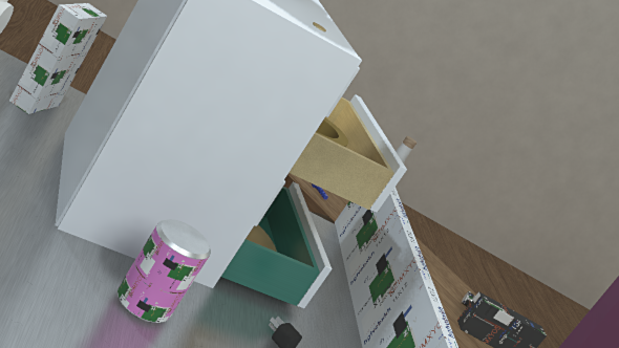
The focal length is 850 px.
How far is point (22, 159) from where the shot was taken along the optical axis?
3.956 feet

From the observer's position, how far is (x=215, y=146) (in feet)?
3.60

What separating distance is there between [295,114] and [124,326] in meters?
0.34

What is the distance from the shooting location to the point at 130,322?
1026 mm

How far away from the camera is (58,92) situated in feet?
4.54

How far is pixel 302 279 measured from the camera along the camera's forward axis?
4.098 ft

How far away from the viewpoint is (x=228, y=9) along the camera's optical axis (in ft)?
3.33

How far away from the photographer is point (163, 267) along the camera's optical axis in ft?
3.32

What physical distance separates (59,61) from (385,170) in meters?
0.53

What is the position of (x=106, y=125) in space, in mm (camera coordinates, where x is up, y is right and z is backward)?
(62, -259, -1091)

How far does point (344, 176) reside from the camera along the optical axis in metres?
1.18

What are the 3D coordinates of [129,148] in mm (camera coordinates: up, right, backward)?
(32, -226, -1074)

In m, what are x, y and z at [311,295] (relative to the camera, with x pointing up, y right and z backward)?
(-0.178, 0.002, -1.263)

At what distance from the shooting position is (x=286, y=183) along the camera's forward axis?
2.41m

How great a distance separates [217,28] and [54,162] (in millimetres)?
380
